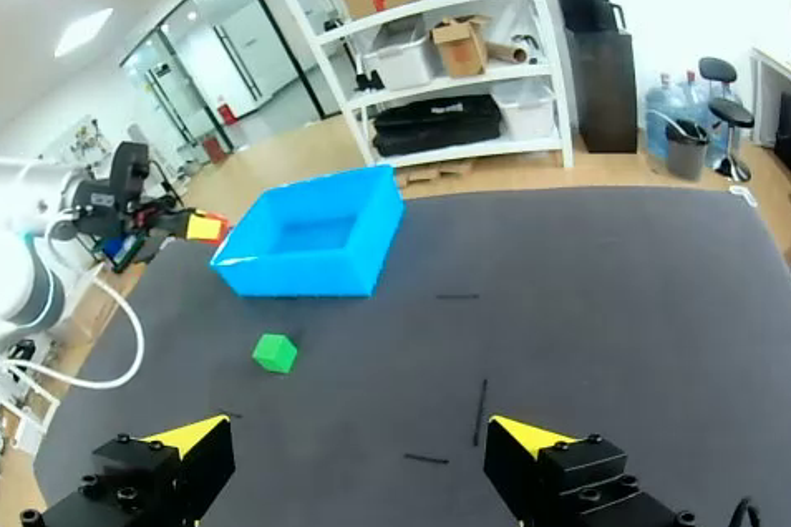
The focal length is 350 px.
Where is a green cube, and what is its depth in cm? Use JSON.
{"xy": [276, 350], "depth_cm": 35.2}
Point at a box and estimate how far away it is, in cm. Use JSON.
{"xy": [314, 234], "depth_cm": 51.9}
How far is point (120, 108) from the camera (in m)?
3.43
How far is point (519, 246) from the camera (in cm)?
35.7
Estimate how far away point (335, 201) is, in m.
0.49
